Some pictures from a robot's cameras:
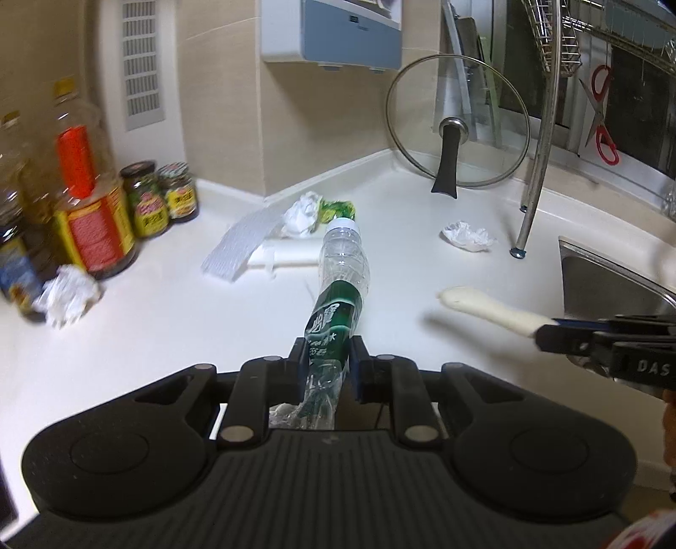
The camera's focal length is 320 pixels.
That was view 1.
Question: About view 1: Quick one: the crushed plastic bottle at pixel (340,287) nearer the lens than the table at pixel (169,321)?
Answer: yes

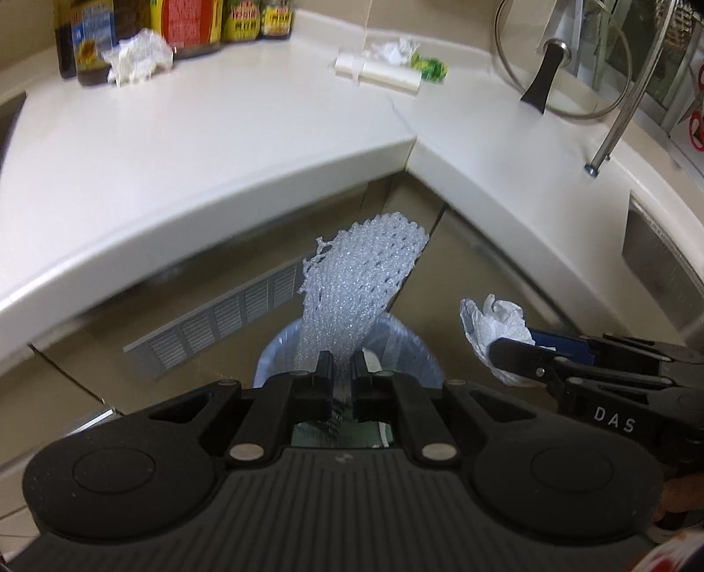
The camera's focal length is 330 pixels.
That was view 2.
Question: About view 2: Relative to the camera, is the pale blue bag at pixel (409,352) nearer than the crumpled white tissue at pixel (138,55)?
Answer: no

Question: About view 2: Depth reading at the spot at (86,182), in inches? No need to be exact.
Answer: 7 inches

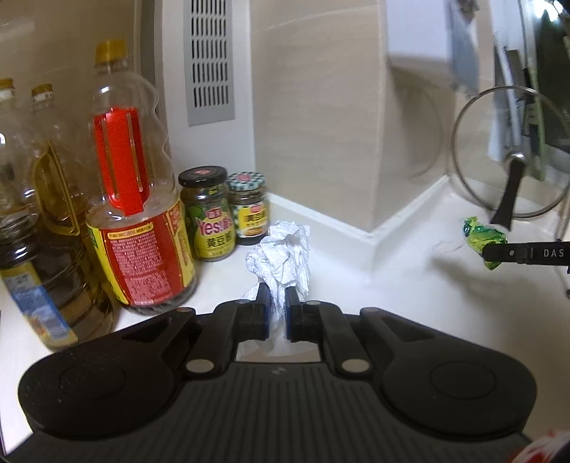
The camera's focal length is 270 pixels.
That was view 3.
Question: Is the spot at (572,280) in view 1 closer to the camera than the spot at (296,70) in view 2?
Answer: no

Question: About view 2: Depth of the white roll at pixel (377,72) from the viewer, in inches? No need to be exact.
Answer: 14 inches

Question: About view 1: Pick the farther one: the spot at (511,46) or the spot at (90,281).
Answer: the spot at (511,46)

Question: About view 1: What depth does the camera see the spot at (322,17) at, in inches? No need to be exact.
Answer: 12 inches

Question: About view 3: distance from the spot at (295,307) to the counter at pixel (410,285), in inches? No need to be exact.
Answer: 11 inches

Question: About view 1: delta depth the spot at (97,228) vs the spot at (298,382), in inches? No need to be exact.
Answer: 10 inches

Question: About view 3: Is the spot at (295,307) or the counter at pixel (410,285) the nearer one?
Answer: the spot at (295,307)

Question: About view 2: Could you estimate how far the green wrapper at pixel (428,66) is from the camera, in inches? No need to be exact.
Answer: 17 inches

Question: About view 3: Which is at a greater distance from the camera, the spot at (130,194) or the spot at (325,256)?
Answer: the spot at (325,256)

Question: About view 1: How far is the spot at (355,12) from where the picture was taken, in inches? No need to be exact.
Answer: 14 inches

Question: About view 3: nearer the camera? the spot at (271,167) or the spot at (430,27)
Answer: the spot at (430,27)

